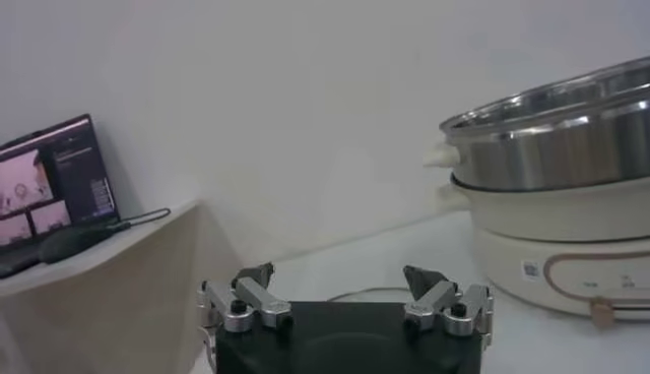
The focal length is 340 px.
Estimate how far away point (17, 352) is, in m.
0.946
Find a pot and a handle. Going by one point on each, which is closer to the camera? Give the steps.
Pot: at (561, 136), depth ≈ 28.8 cm
Handle: at (443, 156), depth ≈ 41.2 cm
Comparison: 28.8 < 41.2
Answer: pot
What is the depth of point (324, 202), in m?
0.762
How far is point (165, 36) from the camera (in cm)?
72.5
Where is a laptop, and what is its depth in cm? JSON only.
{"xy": [55, 185], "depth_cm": 79.7}
